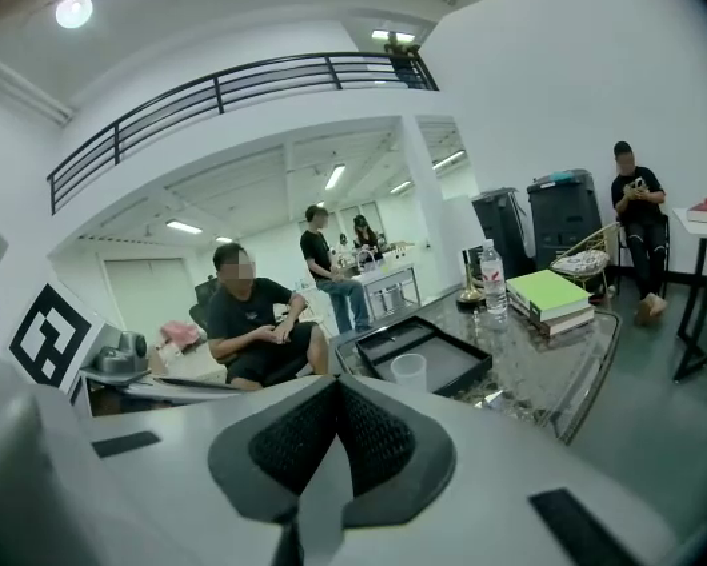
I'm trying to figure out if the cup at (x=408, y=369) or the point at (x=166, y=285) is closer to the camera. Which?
cup at (x=408, y=369)

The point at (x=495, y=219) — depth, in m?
1.76

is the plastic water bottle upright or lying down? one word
upright

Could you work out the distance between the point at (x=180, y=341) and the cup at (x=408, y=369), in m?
5.20

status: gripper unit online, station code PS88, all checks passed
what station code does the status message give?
station code PS88

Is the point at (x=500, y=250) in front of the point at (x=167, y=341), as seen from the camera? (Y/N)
Y

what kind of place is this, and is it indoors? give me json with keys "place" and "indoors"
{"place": "workshop or lab-like room", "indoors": true}

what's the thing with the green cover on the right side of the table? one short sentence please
it's a book lying on top of a stack.

